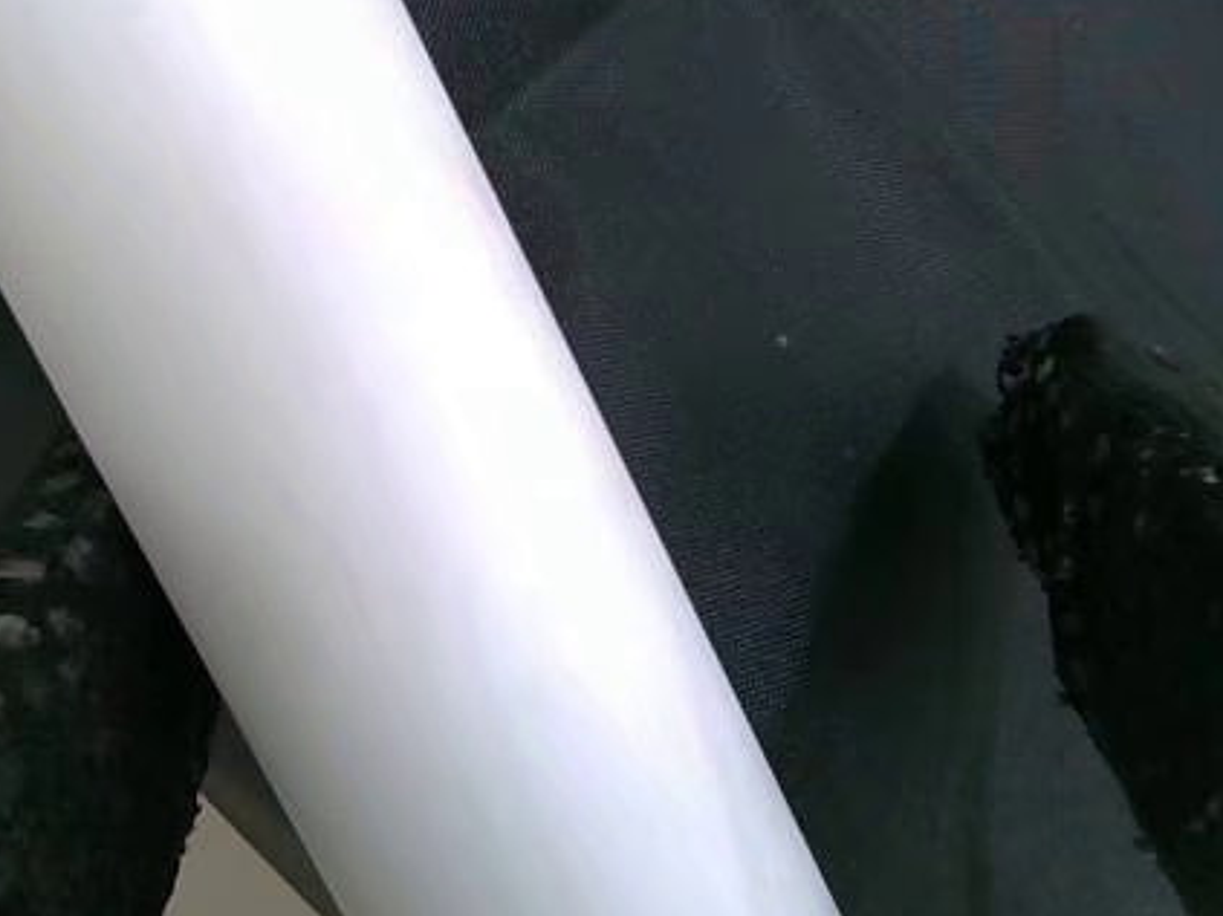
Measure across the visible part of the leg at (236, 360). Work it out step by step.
Physical size ≈ 2.9 cm
Edge pixels: (83, 444), (505, 215)
Apparent size = √((505 − 83)² + (444 − 215)²) = 480 px
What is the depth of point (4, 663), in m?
0.062
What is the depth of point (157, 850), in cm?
7.2
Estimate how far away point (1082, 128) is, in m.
0.121
